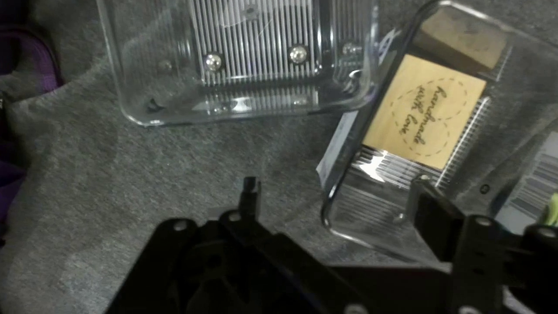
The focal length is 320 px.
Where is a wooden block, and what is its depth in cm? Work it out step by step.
Pixel: (433, 95)
Opposite edges: (403, 157), (446, 67)
Apparent span = √((446 − 403)² + (157 − 67)²) = 100 px
Actual span ≈ 5.3 cm
Depth = focal length × actual span / apparent span = 320 × 5.3 / 100 = 17.0 cm
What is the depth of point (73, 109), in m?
0.208
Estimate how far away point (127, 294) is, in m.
0.081
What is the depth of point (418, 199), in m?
0.155
